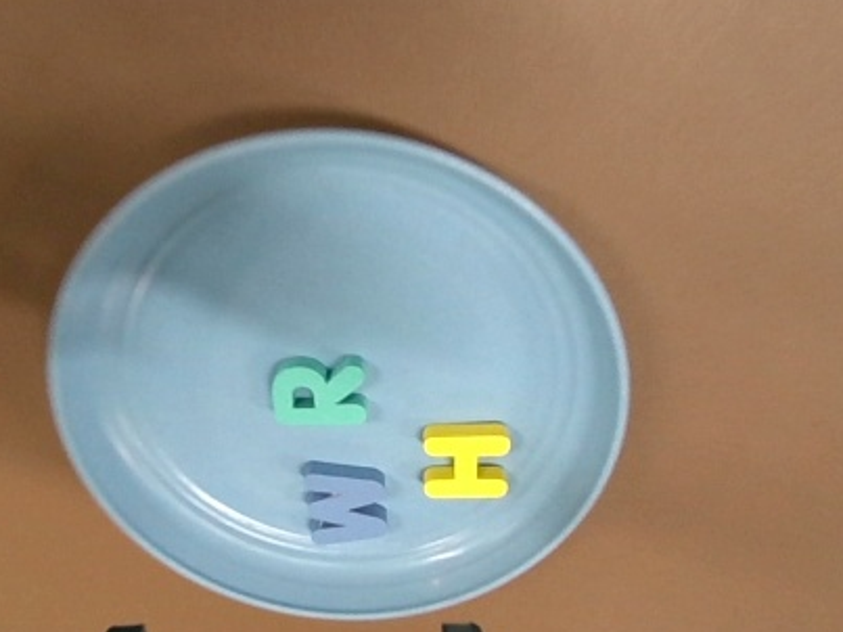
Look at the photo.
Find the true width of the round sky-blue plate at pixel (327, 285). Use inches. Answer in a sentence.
The real width of the round sky-blue plate at pixel (327, 285) is roughly 7.6in.
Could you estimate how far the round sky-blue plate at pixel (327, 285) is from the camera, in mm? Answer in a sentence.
Seen from the camera, the round sky-blue plate at pixel (327, 285) lies at a depth of 275mm.
